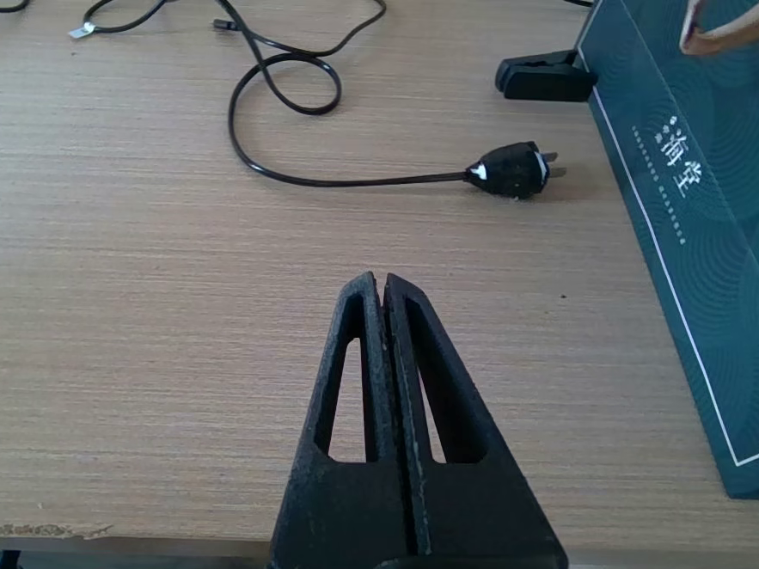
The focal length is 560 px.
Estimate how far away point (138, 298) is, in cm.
27.8
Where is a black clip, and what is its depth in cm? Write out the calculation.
Location: (540, 78)
Endpoints: (496, 75), (596, 75)
Size in the image = 596 - 496 = 100 px
Physical size ≈ 6.3 cm
Depth = focal length · physical size / size in the image = 560 · 6.3 / 100 = 35.3 cm
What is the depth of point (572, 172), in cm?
33.7
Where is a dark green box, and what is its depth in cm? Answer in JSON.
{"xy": [742, 127], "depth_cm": 23.8}
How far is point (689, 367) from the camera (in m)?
0.26
